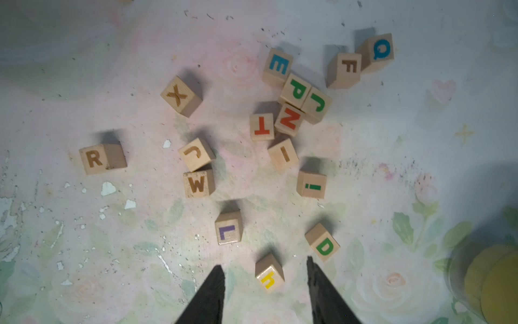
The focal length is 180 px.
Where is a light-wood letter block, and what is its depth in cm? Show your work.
Location: (322, 243)
Endpoints: (313, 249), (330, 234)
Apparent span = √((330 − 313)² + (249 − 234)²) = 23 px
True span ≈ 2.8 cm
Distance = focal length × true span ÷ apparent span = 180 × 2.8 ÷ 23 = 21.9 cm
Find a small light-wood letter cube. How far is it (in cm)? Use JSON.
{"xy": [197, 154], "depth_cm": 22.5}
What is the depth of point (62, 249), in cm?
25.9
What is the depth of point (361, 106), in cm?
25.6
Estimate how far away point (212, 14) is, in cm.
24.1
